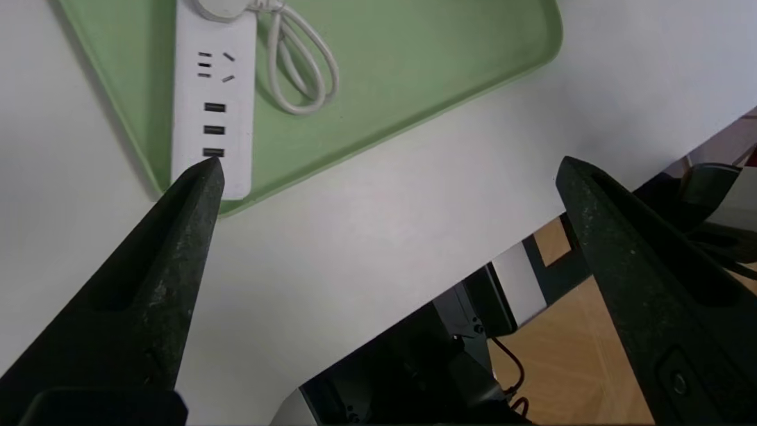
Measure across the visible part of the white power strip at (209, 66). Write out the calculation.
Real size ~ 4.9 cm
Edge pixels: (175, 65), (255, 68)
Size in pixels = sqrt((255 - 175)**2 + (68 - 65)**2) = 80 px
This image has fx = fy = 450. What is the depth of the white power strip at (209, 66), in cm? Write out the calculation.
Depth = focal length * real size / size in pixels = 450 * 4.9 / 80 = 27.6 cm
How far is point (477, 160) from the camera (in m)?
0.40
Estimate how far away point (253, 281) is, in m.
0.33
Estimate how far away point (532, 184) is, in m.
0.42
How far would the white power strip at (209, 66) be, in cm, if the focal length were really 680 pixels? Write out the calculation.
Depth = focal length * real size / size in pixels = 680 * 4.9 / 80 = 41.7 cm
